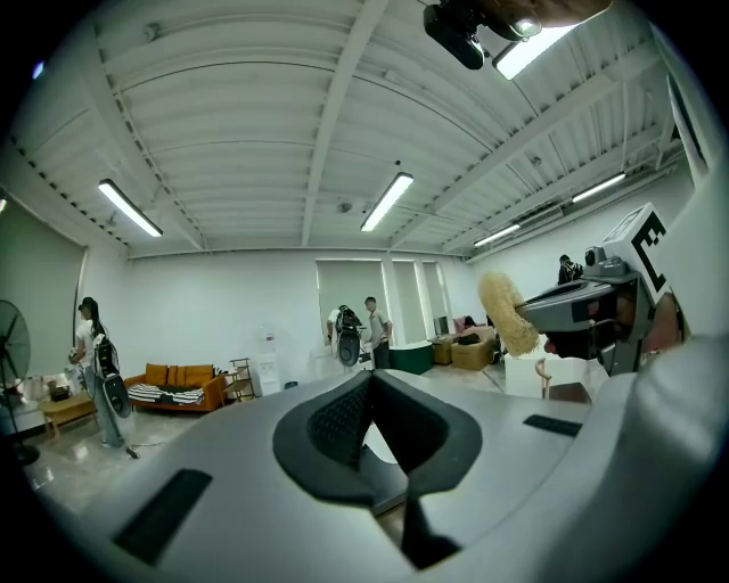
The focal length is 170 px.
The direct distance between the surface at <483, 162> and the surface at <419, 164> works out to 0.81 m.
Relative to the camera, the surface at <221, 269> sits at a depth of 2.35 m.
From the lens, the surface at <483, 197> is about 2.30 m away.
